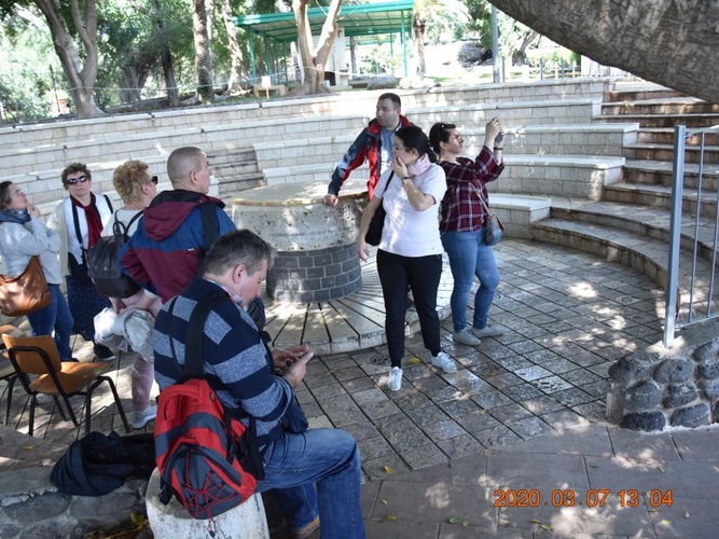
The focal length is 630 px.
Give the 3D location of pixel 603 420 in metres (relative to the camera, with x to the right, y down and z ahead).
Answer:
(1.44, 0.90, 3.76)

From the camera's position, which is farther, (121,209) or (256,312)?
(121,209)

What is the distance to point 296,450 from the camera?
7.64 feet

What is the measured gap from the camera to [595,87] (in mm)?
12077

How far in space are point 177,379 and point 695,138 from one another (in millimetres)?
8927

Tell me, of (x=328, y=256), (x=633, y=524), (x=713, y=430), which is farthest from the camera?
(x=328, y=256)

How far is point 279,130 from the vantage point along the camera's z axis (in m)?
12.9

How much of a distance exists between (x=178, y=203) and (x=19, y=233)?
2092 mm

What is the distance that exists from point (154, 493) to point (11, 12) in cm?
1975

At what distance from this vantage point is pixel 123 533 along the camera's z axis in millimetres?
2564

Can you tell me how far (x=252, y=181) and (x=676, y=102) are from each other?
280 inches

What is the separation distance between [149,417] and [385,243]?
6.28ft

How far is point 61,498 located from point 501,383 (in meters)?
2.83

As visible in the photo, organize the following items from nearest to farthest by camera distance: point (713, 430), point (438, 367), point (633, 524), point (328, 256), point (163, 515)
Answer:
1. point (163, 515)
2. point (633, 524)
3. point (713, 430)
4. point (438, 367)
5. point (328, 256)

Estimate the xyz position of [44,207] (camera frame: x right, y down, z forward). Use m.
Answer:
(-4.51, -0.89, 8.87)

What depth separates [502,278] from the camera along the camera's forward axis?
6.73 meters

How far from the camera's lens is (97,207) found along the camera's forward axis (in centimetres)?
484

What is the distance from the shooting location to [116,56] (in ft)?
95.3

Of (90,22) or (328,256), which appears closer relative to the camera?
(328,256)

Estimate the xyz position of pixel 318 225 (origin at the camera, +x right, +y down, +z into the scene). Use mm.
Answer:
(-340, -361, 5189)

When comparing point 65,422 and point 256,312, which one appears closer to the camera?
point 256,312

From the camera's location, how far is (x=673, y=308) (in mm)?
3524

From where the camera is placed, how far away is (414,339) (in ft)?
17.1
